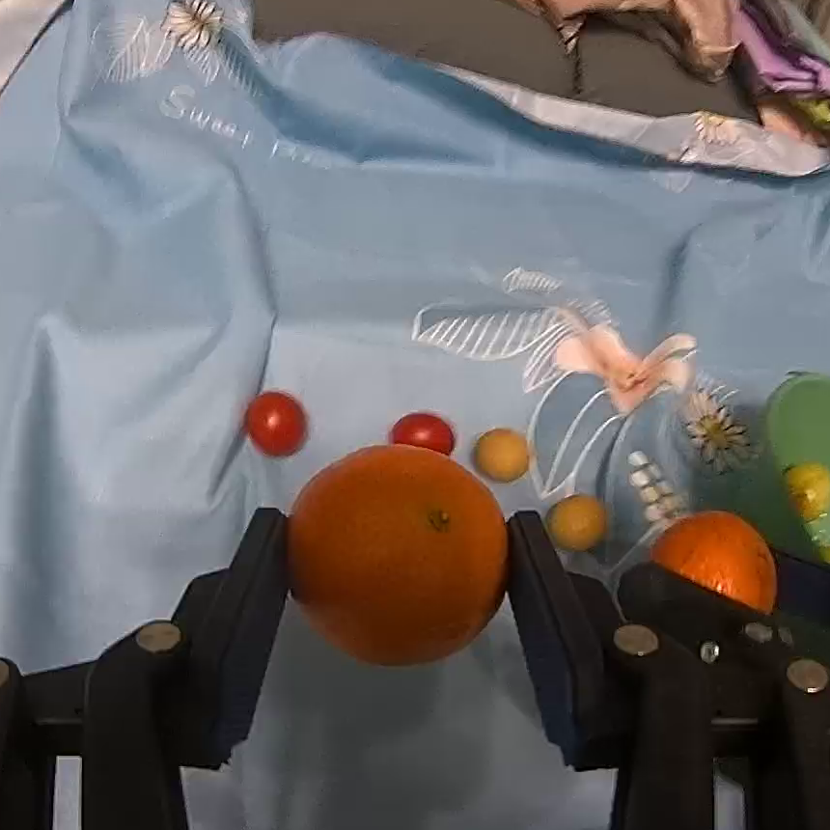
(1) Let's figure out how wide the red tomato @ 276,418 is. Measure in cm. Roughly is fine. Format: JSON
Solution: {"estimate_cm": 3}
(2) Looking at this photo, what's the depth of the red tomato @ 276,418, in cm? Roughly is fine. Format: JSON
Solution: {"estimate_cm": 26}
